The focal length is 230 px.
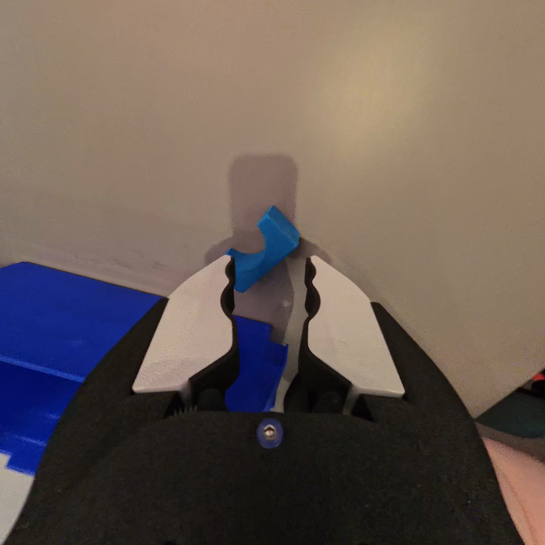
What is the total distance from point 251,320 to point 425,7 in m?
0.232

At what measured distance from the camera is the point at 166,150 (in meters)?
0.165

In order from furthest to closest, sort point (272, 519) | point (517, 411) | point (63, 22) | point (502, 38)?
1. point (517, 411)
2. point (63, 22)
3. point (502, 38)
4. point (272, 519)

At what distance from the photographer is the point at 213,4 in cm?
12.6

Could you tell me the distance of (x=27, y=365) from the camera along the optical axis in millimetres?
136

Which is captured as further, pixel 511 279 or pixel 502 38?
pixel 511 279

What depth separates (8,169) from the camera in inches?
7.50

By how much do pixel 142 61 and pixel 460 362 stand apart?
0.343 meters

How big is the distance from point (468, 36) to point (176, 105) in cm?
16.7

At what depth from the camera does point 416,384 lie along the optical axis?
6.4 cm

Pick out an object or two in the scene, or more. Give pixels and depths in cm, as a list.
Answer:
- blue bin [59, 324]: 16.4 cm
- blue arch block [274, 239]: 15.3 cm

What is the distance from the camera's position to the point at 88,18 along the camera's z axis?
137 mm

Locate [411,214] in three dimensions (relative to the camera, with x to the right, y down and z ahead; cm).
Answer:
(9.8, -4.1, 16.1)

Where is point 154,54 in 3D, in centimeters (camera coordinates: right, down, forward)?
(-7.2, -13.4, 14.0)

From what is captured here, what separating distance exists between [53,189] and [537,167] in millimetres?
349

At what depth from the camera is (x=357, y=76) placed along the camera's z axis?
0.430ft

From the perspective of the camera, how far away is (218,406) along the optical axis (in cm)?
5.7

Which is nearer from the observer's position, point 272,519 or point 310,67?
point 272,519
